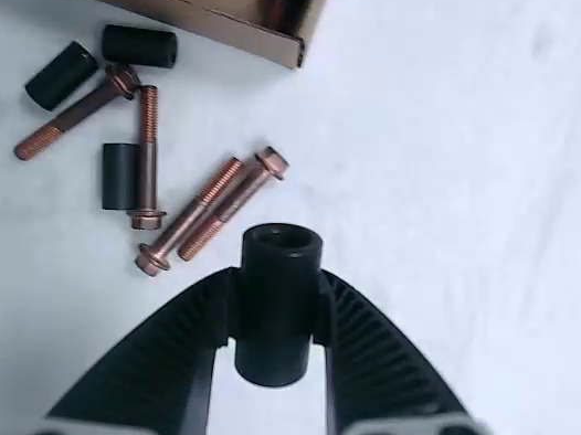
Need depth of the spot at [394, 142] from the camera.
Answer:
Somewhere near 25.8 centimeters.
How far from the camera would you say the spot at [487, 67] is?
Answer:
It's roughly 25.3 centimeters from the lens.
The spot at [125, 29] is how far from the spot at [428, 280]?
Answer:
I get 19.8 centimeters.
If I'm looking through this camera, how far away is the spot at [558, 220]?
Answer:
Close to 26.1 centimeters.
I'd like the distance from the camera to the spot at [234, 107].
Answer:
Maybe 25.7 centimeters.
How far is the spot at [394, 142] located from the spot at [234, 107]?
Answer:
Roughly 8.5 centimeters.
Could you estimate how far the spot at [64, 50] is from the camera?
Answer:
Depth: 24.2 centimeters.
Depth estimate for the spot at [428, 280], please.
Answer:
It's about 26.5 centimeters away.
